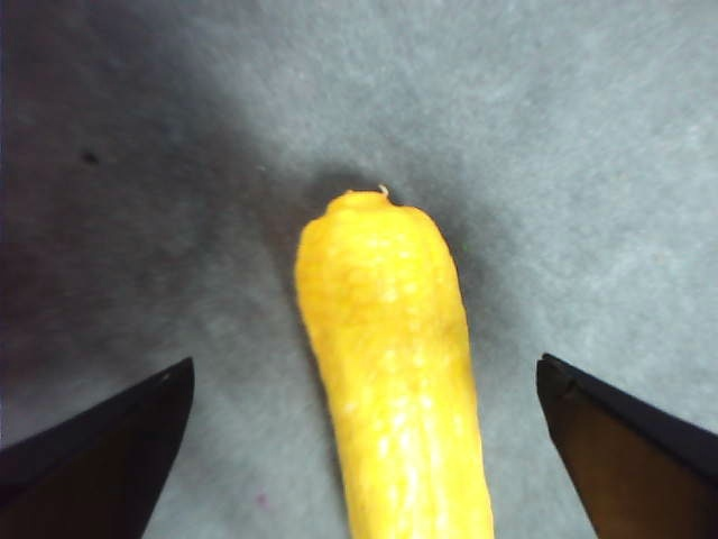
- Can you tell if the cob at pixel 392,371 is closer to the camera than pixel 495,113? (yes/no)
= yes
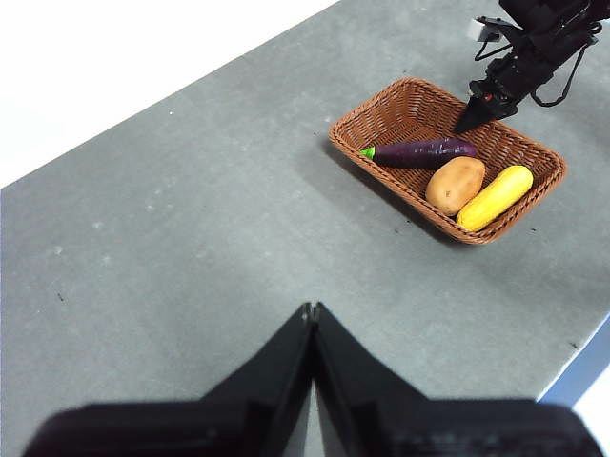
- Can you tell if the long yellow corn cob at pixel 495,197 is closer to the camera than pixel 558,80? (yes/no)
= yes
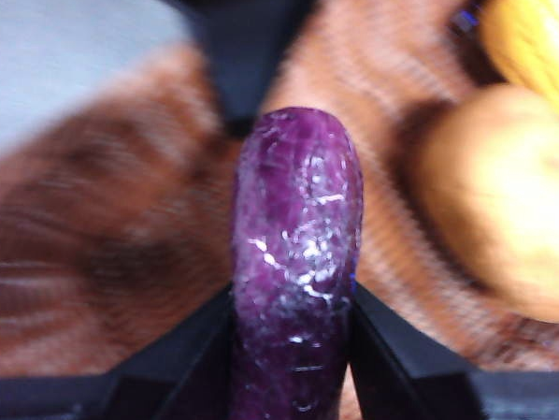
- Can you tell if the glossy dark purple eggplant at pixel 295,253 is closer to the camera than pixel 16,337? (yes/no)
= yes
